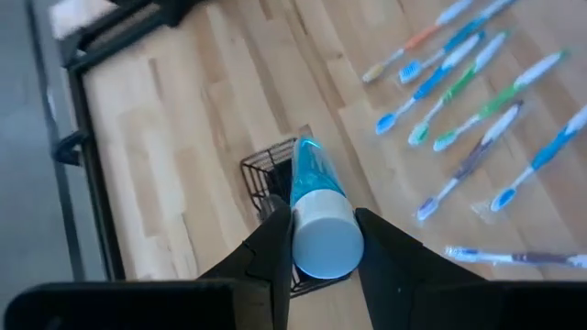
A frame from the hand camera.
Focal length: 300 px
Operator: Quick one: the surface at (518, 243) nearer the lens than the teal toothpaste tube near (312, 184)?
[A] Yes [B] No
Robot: [B]
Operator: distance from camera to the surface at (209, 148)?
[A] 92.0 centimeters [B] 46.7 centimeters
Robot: [B]
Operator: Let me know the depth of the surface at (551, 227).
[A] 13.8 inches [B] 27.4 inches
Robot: [A]
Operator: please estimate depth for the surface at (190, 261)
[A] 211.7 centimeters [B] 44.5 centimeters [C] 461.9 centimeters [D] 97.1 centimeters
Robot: [B]
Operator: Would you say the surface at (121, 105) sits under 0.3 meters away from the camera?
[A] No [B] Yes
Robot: [A]
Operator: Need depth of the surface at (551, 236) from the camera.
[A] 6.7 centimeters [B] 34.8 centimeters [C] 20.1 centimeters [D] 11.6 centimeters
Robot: [B]
